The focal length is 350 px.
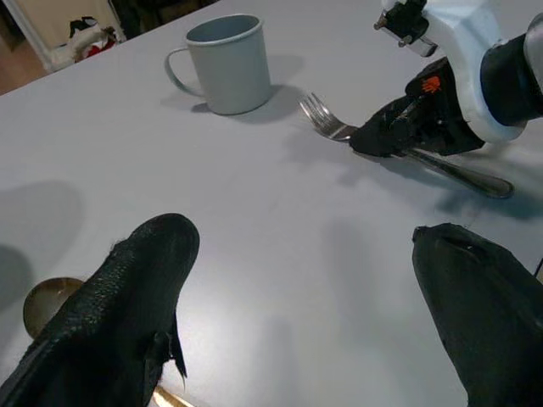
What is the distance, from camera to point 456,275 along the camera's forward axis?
79 millimetres

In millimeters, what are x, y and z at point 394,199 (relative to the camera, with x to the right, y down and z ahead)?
(84, -3, 246)

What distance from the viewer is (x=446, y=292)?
0.083 metres

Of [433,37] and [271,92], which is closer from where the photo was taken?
[433,37]

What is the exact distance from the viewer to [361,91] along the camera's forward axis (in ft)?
1.180

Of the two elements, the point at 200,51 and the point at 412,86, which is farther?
the point at 200,51

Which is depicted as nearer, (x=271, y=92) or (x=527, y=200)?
(x=527, y=200)

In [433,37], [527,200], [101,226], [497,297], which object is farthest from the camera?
[101,226]

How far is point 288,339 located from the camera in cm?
18.9

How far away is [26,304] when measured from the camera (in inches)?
8.29

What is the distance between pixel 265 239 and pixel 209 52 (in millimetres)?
191

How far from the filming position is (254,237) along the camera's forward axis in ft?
0.799

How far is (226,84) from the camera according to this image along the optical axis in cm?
34.4

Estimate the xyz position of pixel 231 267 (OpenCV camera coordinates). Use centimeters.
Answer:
(-3.0, 4.2, 22.9)

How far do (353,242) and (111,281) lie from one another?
7.13 inches

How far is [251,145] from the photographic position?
0.324 m

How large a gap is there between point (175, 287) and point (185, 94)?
0.386 meters

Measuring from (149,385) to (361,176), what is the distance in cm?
22.6

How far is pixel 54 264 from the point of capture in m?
0.254

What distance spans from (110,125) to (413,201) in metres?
0.338

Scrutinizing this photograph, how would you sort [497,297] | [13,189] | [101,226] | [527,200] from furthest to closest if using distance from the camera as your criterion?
[13,189]
[101,226]
[527,200]
[497,297]

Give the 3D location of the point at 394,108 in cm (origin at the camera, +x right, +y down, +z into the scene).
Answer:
(8.1, -6.5, 23.5)

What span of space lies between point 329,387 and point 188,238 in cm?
11.9
